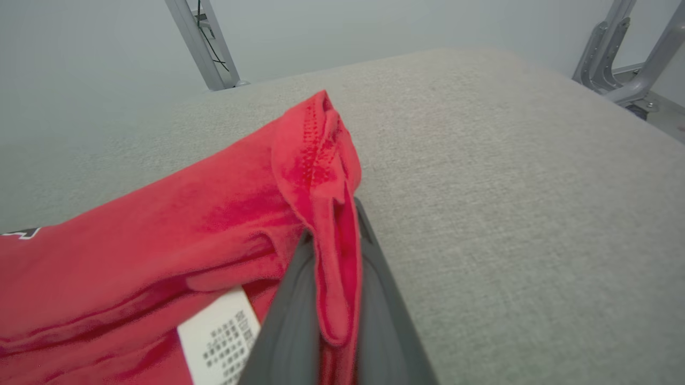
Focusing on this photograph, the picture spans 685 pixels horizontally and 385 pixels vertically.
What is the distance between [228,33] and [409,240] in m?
0.656

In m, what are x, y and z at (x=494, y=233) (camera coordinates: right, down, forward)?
(0.077, 0.012, 0.132)

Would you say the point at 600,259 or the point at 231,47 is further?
the point at 231,47

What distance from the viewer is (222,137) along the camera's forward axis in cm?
21.6

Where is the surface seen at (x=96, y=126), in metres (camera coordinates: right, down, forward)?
(-0.271, -0.093, 0.276)

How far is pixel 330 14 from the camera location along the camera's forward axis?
56.9cm

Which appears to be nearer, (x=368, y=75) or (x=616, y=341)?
(x=616, y=341)

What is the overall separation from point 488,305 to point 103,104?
86.0 cm

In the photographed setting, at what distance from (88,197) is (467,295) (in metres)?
0.252

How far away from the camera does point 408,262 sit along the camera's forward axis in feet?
0.418

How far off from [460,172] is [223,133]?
189mm

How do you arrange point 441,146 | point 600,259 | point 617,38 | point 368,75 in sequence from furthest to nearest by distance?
point 617,38 → point 368,75 → point 441,146 → point 600,259

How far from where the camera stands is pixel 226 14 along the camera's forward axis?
53.7cm

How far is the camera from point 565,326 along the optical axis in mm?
100

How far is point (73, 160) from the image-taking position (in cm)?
22.4

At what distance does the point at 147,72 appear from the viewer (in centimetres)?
57.7

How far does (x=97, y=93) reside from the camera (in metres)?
0.585

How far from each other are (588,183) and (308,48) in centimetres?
63.5

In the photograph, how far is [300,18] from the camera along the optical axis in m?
0.565

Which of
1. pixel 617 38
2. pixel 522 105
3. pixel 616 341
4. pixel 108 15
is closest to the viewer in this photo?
pixel 616 341

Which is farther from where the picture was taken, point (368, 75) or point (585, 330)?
point (368, 75)

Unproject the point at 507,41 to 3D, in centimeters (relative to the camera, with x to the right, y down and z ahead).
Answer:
(43.4, -44.8, 66.9)

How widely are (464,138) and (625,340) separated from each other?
0.459 feet
